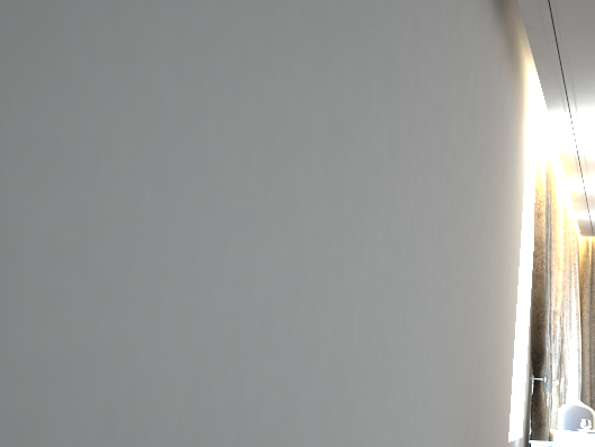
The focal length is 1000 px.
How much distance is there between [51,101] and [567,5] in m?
6.00

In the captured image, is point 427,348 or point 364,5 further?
point 427,348

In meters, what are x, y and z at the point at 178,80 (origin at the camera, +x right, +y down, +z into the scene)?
(-0.29, -0.35, 2.47)

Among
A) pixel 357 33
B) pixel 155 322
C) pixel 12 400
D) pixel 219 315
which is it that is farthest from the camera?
pixel 357 33

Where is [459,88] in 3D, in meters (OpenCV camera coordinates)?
(1.02, -0.85, 6.34)

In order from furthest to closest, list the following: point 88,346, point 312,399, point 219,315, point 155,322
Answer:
point 312,399 > point 219,315 > point 155,322 > point 88,346

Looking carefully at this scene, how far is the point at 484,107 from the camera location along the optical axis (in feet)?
24.2

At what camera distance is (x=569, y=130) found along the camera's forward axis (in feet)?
34.9

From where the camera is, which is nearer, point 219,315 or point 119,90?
point 119,90

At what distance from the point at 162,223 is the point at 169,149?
182 mm

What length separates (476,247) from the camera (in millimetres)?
7296

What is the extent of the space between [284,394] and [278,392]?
0.06m

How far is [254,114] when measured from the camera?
2.97 metres

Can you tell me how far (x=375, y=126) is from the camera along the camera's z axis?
14.2 ft

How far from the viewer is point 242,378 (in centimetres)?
294

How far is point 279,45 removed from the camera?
3152mm

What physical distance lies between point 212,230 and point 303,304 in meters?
0.86

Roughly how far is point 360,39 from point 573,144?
304 inches

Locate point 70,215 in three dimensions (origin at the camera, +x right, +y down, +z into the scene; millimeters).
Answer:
(-459, -16, 2009)

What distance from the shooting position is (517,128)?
9.52 m

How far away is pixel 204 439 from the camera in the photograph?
8.82 feet

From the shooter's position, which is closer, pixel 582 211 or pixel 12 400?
pixel 12 400

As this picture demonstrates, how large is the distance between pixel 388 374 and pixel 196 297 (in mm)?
2326
